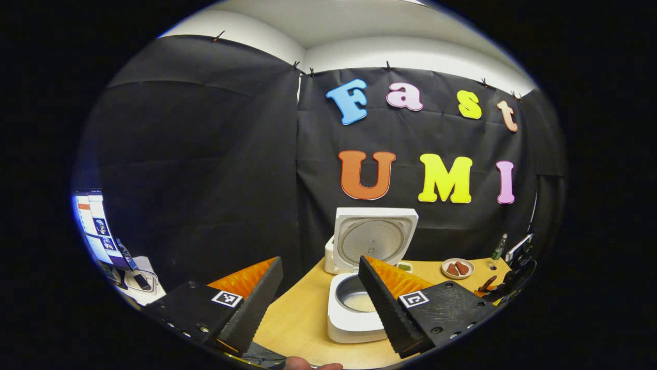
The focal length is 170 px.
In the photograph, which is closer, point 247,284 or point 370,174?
point 247,284

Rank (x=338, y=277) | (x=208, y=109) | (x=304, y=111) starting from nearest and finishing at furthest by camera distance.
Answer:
(x=338, y=277) < (x=208, y=109) < (x=304, y=111)

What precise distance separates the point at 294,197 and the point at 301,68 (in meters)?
1.079

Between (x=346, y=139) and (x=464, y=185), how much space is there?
2.403ft

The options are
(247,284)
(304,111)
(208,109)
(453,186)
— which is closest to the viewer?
(247,284)

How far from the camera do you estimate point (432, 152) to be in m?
0.741

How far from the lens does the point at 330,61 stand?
88.9cm

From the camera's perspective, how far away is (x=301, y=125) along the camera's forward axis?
0.940m

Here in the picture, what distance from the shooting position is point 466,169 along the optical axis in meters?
0.660

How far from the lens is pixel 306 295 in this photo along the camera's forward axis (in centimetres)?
45.5

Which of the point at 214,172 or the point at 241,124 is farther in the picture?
the point at 241,124

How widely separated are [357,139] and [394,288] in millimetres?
887

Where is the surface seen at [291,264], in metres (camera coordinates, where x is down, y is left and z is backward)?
(0.557, 0.230, -0.898)

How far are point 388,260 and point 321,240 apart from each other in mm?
577

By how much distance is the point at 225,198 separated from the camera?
595 millimetres

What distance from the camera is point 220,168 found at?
1.871 feet

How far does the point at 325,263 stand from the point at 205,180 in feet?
2.046

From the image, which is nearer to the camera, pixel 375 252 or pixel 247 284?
pixel 247 284

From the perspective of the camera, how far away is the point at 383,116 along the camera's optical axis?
0.825 meters

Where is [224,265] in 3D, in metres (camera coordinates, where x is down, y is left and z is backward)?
(0.413, 0.471, -0.556)

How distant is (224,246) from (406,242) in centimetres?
70.9

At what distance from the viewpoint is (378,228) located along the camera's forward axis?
402 mm

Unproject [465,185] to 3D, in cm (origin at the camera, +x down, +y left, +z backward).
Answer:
(-0.2, -74.3, -66.3)
